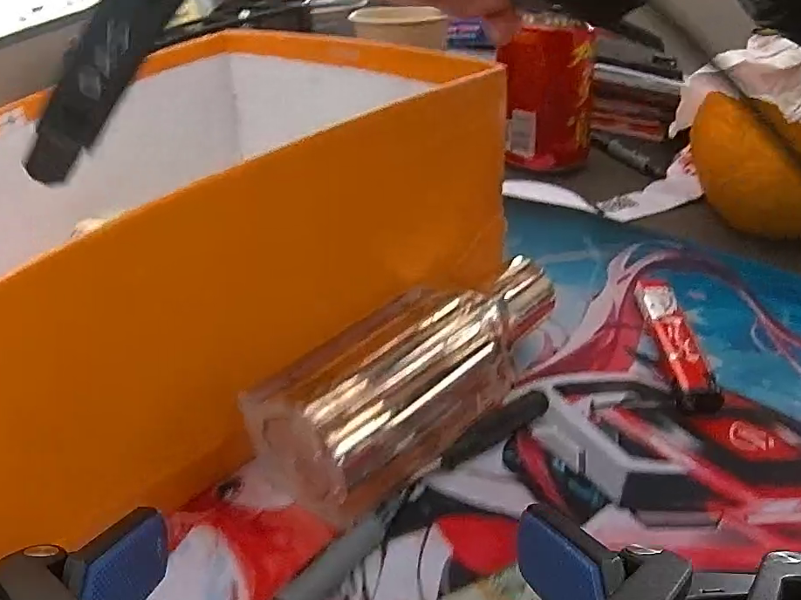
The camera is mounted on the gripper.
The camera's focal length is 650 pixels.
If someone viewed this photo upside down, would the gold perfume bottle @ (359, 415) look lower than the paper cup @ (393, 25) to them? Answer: No.
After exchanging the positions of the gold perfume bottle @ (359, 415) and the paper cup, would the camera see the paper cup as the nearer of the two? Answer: Yes.
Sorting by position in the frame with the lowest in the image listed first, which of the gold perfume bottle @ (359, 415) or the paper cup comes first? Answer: The gold perfume bottle.
